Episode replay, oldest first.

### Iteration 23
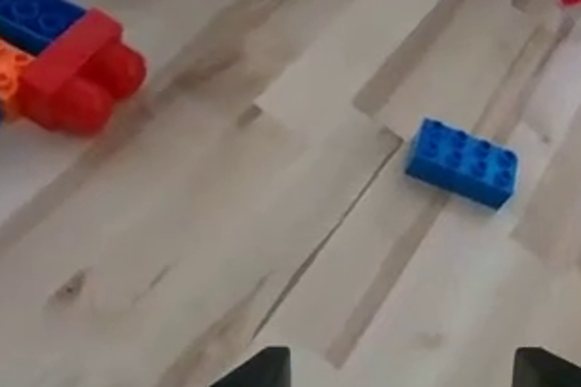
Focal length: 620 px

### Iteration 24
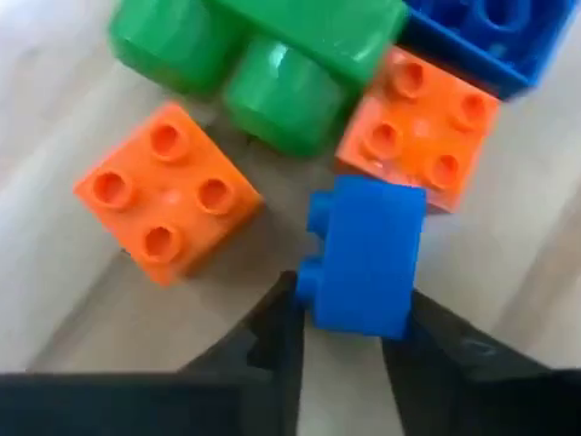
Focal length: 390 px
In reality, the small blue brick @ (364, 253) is 19 millimetres wide.
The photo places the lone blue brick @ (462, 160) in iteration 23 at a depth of 366 millimetres.
